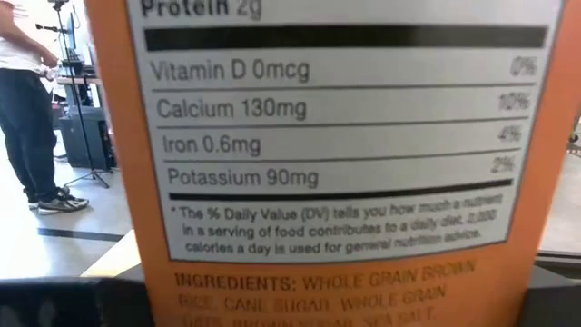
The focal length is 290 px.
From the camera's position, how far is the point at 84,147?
2622 millimetres

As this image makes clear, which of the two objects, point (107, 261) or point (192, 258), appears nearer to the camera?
point (192, 258)

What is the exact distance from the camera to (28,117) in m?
1.72

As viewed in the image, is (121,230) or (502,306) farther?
(121,230)

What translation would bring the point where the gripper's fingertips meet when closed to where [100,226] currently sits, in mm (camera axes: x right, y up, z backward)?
(-1223, -359, -1724)

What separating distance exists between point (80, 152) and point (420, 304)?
3.26 meters

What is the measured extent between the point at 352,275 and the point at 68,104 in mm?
3276

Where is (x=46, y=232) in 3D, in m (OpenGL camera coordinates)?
(-1.499, -0.405, -1.769)

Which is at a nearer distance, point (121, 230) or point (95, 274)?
point (95, 274)

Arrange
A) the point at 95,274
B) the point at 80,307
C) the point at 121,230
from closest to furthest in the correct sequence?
the point at 80,307 < the point at 95,274 < the point at 121,230

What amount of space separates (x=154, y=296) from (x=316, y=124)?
0.04 metres

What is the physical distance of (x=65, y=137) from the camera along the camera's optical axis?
103.07 inches

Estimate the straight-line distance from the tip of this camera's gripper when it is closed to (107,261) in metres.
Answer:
0.31

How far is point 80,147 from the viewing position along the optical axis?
262.9 centimetres

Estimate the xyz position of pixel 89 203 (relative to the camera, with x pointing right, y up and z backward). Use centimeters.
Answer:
(-148.1, -27.2, -211.7)

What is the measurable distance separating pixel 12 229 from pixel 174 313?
2.48 metres

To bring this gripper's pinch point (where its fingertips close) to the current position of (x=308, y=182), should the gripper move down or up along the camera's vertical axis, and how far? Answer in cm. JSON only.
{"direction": "up", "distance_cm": 1.7}

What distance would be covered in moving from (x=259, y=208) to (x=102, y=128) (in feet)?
10.12

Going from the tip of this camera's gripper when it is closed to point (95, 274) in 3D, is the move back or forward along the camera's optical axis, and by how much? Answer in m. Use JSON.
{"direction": "forward", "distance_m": 0.184}

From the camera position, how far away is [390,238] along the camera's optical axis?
4.3cm

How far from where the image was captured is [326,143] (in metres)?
0.04

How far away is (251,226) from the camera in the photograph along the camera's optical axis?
43 mm

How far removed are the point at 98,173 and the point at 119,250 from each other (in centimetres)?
264.9

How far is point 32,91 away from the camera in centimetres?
168.3

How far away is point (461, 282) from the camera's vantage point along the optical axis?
0.04 metres

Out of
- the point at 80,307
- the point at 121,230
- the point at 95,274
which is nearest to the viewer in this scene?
the point at 80,307

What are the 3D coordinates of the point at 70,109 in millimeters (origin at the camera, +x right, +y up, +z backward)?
(-1976, 505, -2581)
